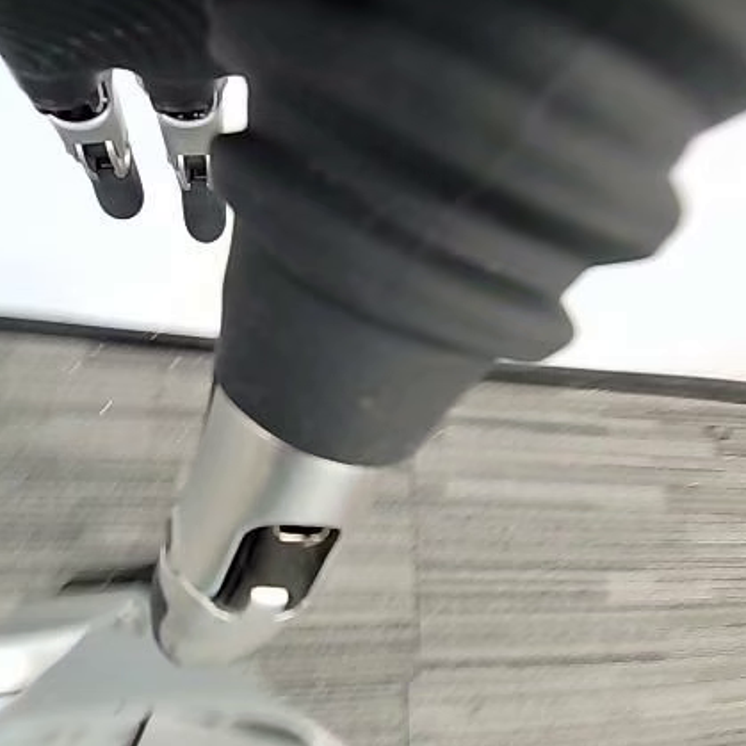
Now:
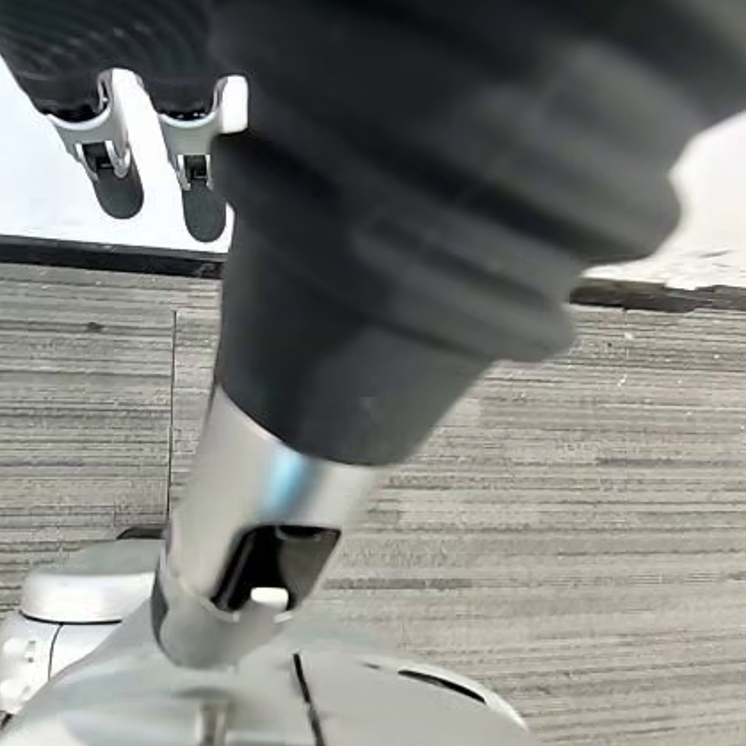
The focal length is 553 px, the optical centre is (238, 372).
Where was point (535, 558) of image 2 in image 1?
[712, 629]
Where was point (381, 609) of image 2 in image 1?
[597, 681]
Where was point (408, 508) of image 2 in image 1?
[612, 587]
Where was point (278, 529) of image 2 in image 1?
on the gripper
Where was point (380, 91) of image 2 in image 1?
on the gripper
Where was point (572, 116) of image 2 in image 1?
on the gripper
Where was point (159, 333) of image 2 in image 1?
hidden
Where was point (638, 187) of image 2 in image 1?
on the gripper
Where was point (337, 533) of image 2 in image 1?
on the gripper
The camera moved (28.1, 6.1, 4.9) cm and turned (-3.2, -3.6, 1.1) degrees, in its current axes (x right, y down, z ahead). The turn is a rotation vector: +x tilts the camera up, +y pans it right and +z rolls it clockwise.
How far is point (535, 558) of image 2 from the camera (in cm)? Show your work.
Same point in image 1: (712, 629)
Lens distortion: small
Without the rotation = (712, 629) rotated by (3.2, 3.6, -1.1) degrees = (768, 596)
Parallax in x = 768 − 535 = 233 px
Pixels from centre = 768 − 238 = 530 px
Depth = (focal length × move right − pixels from centre × move ahead) ÷ parallax = (553 × 28.1 − 530 × 4.9) ÷ 233 = (15539.3 − 2597) ÷ 233 = 12942.3 ÷ 233 = 55.5 cm
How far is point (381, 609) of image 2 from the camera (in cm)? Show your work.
Same point in image 1: (597, 681)
Lens distortion: small
Without the rotation = (597, 681) rotated by (3.2, 3.6, -1.1) degrees = (643, 647)
Parallax in x = 643 − 381 = 262 px
Pixels from centre = 643 − 238 = 405 px
Depth = (focal length × move right − pixels from centre × move ahead) ÷ parallax = (553 × 28.1 − 405 × 4.9) ÷ 262 = (15539.3 − 1984.5) ÷ 262 = 13554.8 ÷ 262 = 51.7 cm
